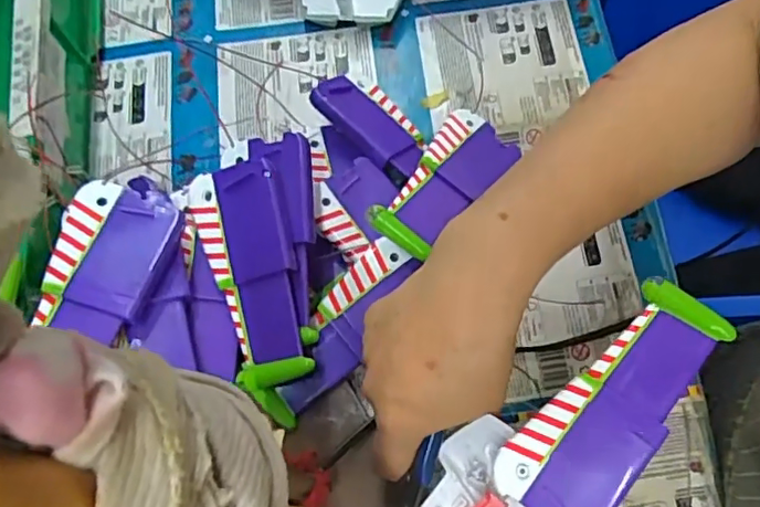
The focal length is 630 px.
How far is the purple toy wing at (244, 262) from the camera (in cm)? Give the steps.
Endpoints: (223, 169), (286, 360)
True size ≈ 10.7 cm
Apparent size = √((286 − 223)² + (360 − 169)²) = 201 px
Distance = focal length × true size / apparent size = 630 × 10.7 / 201 = 33.5 cm
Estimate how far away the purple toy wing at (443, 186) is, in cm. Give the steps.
Endpoints: (492, 126), (392, 243)
True size ≈ 9.1 cm
Apparent size = √((492 − 392)² + (243 − 126)²) = 154 px
Distance = focal length × true size / apparent size = 630 × 9.1 / 154 = 37.2 cm
